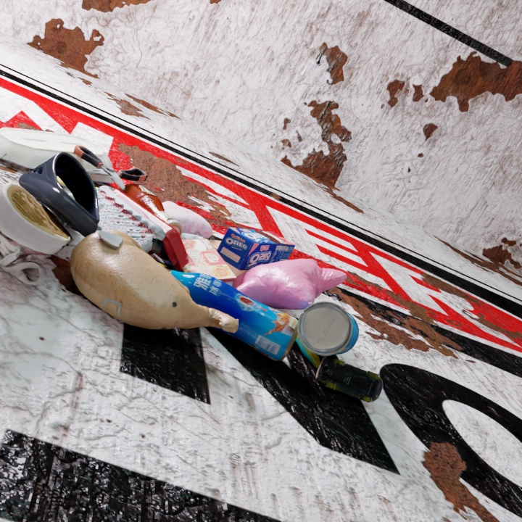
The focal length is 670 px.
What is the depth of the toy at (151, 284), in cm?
82.5
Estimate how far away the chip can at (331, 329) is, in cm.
93.6
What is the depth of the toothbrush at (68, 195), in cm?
113.7
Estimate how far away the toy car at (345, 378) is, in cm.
91.5
